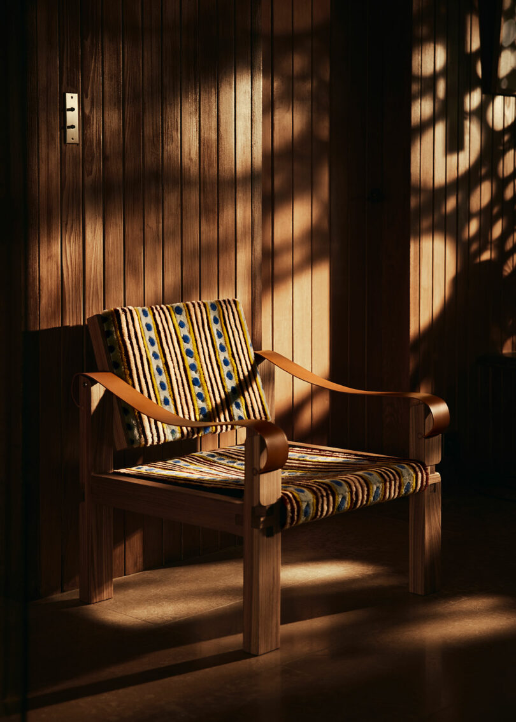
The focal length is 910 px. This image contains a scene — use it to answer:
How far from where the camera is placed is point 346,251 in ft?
13.0

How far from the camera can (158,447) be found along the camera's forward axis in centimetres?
296

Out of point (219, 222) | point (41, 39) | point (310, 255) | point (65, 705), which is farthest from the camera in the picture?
point (310, 255)

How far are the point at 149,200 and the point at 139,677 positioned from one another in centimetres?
145

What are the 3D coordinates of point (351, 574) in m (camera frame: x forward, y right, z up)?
(2.90, 0.30, -0.68)

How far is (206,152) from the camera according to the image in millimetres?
3021

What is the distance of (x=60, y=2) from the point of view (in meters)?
2.60

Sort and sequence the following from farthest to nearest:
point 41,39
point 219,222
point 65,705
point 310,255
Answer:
point 310,255
point 219,222
point 41,39
point 65,705

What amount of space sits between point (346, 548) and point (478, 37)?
2.45 m

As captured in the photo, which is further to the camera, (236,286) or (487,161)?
(487,161)

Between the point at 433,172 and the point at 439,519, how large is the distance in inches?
71.0

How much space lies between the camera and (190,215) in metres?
2.99

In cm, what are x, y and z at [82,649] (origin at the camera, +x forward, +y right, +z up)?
(229, -44, -73)

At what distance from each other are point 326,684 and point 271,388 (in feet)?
4.08

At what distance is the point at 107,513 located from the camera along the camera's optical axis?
8.73 feet

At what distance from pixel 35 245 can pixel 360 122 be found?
186 centimetres

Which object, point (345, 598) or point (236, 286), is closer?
point (345, 598)

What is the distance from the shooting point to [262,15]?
3559 mm

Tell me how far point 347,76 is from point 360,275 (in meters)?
0.85

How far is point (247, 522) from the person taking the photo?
2.24 metres

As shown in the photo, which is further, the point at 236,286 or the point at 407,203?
the point at 407,203

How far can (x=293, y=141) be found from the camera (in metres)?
3.70

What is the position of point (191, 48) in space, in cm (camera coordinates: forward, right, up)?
(294, -21, 101)
